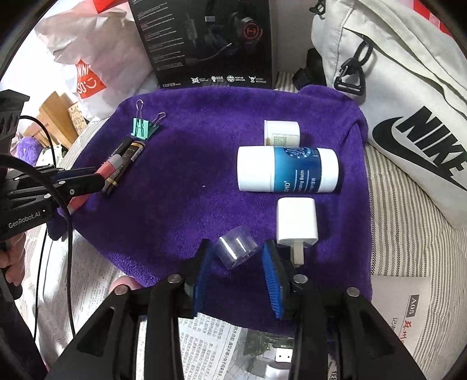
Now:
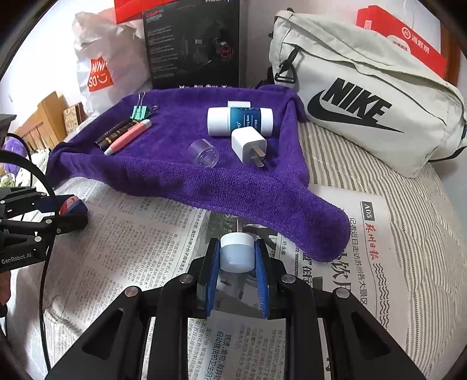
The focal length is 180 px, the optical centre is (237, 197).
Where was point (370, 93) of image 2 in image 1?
[456, 141]
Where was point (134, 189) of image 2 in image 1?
hidden
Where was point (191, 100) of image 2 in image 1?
[209, 104]
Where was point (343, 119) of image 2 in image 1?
[415, 159]
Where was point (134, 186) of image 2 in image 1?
hidden
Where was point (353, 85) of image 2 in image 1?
[440, 123]
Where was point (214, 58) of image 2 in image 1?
[236, 41]
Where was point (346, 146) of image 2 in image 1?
[408, 190]
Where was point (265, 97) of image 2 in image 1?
[315, 109]
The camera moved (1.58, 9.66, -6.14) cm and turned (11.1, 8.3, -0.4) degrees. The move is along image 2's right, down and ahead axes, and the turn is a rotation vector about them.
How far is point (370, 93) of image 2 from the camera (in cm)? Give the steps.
Match in image 1: (456, 141)
Lens distortion: too large to triangulate
Depth by eye: about 15.3 cm
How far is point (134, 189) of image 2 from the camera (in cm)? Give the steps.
Match in image 1: hidden, so can't triangulate
Depth by eye: about 15.3 cm
